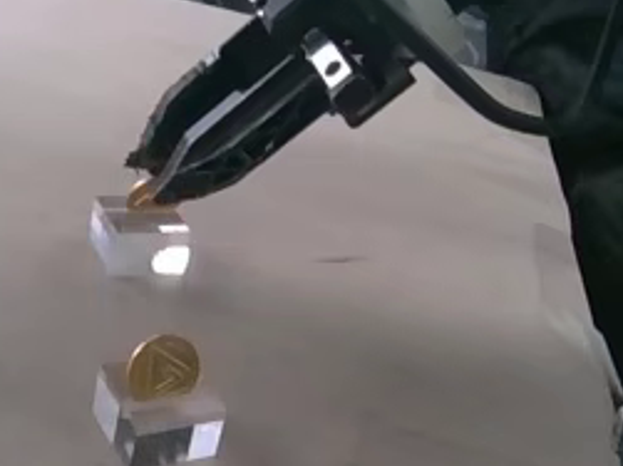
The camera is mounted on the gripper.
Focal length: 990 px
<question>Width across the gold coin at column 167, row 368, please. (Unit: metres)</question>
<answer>0.021</answer>
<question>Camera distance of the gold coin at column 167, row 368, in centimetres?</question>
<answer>27.0</answer>
